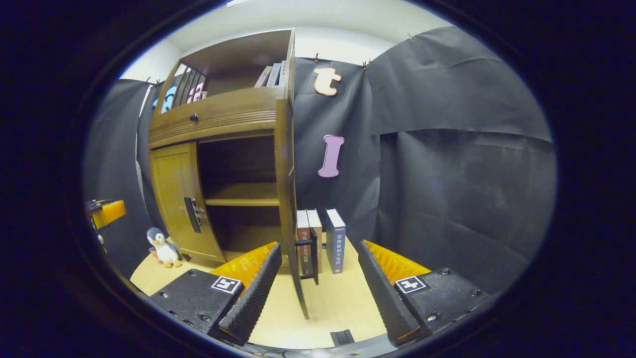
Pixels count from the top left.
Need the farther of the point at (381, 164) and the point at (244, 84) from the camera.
point at (381, 164)
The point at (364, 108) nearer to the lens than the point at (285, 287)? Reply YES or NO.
NO
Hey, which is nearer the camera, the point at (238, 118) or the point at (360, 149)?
point at (238, 118)
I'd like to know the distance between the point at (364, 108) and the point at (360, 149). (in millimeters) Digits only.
349
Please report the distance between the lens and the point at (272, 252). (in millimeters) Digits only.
126
